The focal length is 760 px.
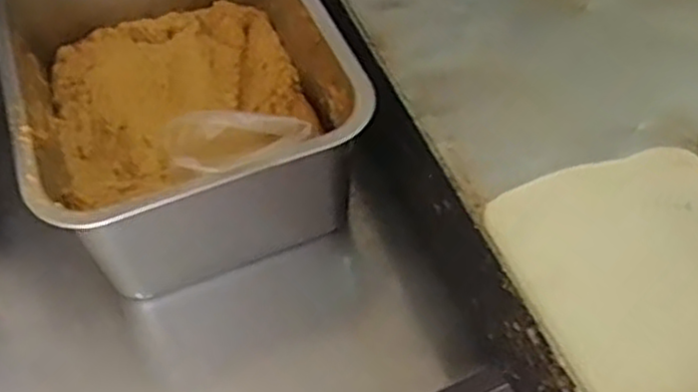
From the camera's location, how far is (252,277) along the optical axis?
2.222ft

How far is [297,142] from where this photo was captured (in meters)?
0.55

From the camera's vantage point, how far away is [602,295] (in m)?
0.52

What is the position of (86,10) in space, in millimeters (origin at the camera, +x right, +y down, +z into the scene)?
(-267, -189, 773)

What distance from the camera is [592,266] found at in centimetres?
53.8

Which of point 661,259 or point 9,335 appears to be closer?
point 661,259

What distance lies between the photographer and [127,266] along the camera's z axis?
2.016 ft

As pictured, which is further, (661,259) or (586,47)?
(586,47)

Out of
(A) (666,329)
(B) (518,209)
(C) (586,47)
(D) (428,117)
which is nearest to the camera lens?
(A) (666,329)

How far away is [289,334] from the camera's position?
0.71 meters

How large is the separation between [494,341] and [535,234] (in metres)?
0.09

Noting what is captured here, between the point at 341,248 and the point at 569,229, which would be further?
the point at 341,248

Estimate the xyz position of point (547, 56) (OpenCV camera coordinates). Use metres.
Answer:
(0.176, -0.124, 0.675)

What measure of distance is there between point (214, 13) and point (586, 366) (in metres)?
0.51

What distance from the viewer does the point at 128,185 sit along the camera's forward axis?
65.7cm

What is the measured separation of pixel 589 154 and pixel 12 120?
45.2 centimetres

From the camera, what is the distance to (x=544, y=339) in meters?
0.49

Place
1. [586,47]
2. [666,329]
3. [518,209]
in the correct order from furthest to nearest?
[586,47] → [518,209] → [666,329]

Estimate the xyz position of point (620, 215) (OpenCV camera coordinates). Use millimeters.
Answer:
(201, 14, 566)

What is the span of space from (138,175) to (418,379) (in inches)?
12.61

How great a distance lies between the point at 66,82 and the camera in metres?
0.73

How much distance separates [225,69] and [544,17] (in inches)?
12.18

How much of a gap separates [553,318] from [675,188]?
15.8 cm
